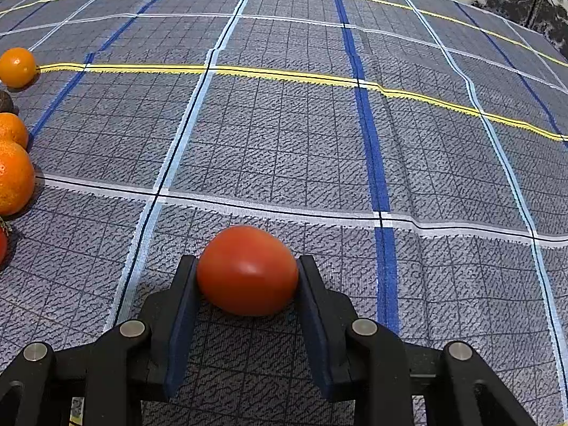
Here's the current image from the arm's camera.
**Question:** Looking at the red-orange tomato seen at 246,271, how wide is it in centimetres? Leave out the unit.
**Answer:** 3.2

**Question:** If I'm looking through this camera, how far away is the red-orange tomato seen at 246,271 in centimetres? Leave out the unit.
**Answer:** 9.9

